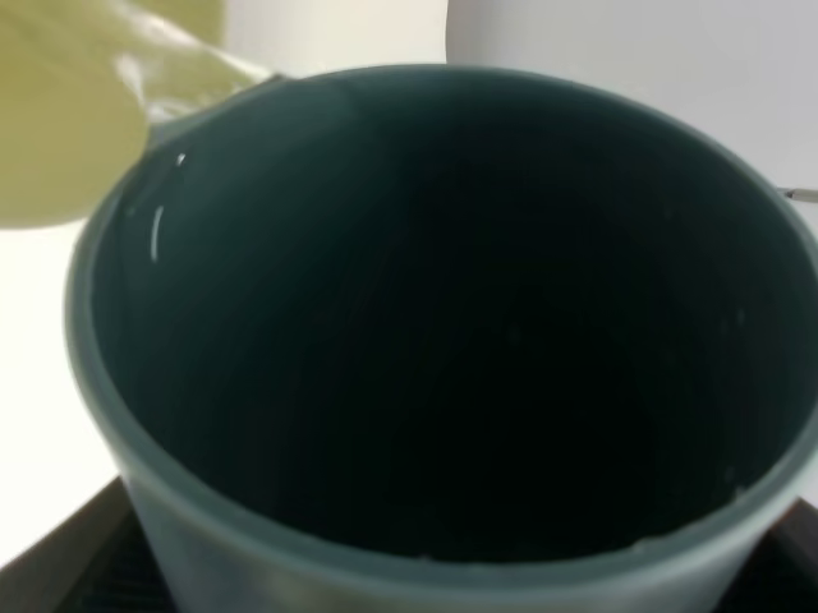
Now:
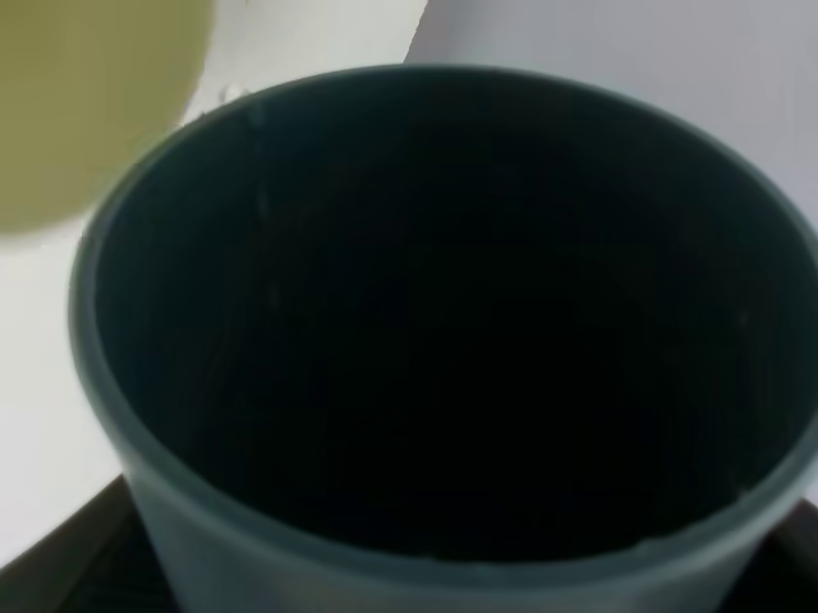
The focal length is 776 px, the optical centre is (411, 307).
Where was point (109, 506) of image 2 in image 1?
on the gripper
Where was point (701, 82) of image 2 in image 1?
out of view
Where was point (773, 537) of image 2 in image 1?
on the gripper
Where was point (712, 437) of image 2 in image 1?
on the gripper
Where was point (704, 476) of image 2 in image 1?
on the gripper
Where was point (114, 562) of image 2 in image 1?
on the gripper
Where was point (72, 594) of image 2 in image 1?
on the gripper
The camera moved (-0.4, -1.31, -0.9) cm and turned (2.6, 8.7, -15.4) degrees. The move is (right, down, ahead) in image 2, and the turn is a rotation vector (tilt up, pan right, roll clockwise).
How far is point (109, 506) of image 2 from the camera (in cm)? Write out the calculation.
Match in image 1: it moves with the camera, so can't triangulate
Depth by eye ≈ 9.4 cm
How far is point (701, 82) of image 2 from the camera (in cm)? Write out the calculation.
Match in image 1: out of view, so can't triangulate
Depth by eye ≈ 35.3 cm
